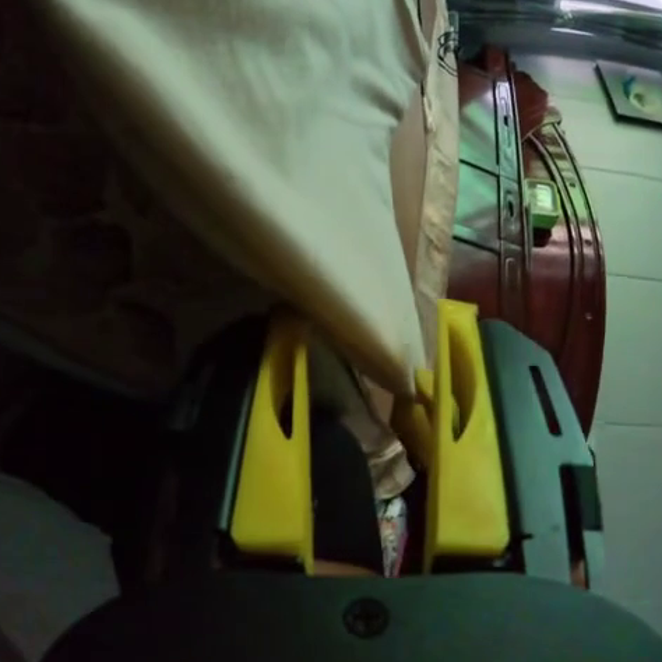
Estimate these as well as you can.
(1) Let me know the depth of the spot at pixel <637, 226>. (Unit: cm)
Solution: 180.5 cm
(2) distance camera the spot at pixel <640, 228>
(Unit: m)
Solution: 1.799 m
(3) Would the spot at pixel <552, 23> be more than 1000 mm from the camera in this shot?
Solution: yes
